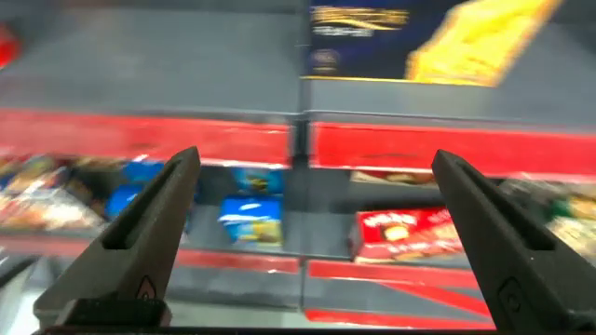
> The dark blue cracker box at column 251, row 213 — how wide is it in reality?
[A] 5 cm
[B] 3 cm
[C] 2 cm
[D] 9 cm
D
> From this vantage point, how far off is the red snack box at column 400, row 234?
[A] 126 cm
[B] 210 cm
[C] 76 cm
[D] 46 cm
D
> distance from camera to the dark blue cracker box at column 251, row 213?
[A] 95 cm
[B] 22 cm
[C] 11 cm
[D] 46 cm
D
